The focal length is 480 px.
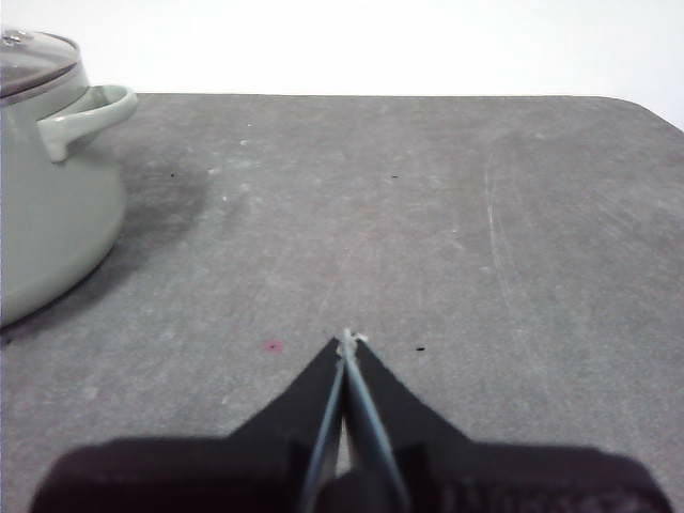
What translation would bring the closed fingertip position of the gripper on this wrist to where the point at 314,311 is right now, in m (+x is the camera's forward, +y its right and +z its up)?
(0.186, -0.024, -0.012)

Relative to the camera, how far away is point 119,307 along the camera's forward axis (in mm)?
322

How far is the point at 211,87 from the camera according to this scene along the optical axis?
71.4 centimetres

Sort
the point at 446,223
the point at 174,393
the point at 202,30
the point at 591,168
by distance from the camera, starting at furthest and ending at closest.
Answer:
the point at 202,30, the point at 591,168, the point at 446,223, the point at 174,393

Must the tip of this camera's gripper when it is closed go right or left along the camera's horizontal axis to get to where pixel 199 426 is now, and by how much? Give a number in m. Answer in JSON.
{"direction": "left", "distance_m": 0.077}

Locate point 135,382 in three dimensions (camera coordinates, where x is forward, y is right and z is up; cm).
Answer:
(27.0, -12.0, -7.1)

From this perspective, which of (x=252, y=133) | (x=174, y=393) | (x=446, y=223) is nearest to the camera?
(x=174, y=393)

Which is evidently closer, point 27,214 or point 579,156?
point 27,214

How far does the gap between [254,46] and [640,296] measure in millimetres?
576

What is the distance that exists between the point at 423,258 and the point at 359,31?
1.398 feet

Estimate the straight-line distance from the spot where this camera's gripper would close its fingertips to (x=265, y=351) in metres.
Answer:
0.167

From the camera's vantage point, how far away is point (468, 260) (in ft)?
1.215

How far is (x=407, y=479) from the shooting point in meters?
0.066

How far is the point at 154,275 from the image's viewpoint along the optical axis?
35.1 centimetres

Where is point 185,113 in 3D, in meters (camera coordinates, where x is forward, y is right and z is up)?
(0.651, -0.222, 0.190)

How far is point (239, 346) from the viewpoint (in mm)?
293

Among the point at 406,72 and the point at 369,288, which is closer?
the point at 369,288

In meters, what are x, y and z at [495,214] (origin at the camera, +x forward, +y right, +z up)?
(0.431, 0.129, 0.036)

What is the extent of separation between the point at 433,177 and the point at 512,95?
320 mm

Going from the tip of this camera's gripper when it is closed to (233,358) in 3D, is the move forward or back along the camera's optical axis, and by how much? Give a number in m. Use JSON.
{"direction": "forward", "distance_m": 0.151}

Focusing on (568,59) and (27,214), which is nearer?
(27,214)

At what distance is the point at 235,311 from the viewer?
0.319 m

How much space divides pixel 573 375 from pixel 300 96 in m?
0.580

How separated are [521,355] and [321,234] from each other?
0.608 ft

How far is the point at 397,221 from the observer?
0.418 metres

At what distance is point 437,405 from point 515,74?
0.583m

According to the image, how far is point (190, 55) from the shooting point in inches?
27.02
